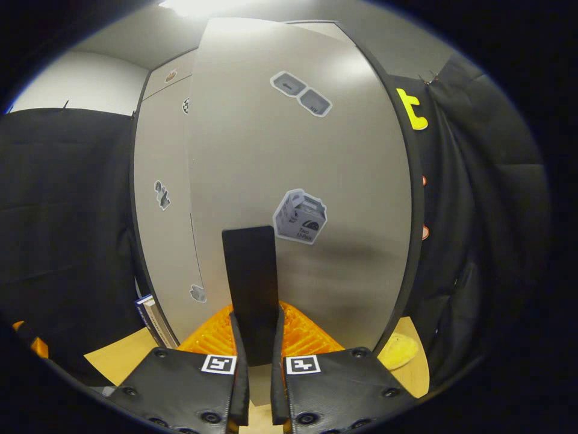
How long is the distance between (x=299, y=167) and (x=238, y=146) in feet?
0.169

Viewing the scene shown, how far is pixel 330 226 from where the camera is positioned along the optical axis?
133 mm

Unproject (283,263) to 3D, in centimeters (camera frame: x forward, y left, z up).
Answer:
(14.2, 0.3, -3.9)

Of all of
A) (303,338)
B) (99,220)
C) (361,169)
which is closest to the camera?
(303,338)

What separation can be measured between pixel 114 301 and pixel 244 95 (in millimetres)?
1131

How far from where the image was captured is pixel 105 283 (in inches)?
21.88

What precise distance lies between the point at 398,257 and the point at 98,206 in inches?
39.88

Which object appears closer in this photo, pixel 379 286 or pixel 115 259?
pixel 379 286

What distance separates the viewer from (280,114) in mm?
127

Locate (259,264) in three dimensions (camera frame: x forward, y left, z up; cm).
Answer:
(11.1, 1.7, -3.2)

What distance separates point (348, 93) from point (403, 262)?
150 millimetres

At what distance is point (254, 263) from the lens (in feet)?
0.362

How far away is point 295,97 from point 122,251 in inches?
40.16

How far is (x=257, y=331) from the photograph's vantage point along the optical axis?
11.0cm

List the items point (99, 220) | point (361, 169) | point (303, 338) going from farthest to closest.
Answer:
point (99, 220) > point (361, 169) > point (303, 338)

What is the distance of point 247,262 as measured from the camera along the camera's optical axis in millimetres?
109

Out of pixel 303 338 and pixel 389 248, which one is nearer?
pixel 303 338

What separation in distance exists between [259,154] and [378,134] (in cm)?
9.0

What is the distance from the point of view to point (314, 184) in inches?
5.13

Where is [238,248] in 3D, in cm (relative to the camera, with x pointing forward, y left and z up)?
(10.7, 2.9, -2.1)

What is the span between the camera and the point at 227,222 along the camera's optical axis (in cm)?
14.4

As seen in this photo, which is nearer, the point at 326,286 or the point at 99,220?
the point at 326,286

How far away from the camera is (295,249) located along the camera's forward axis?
0.140 metres
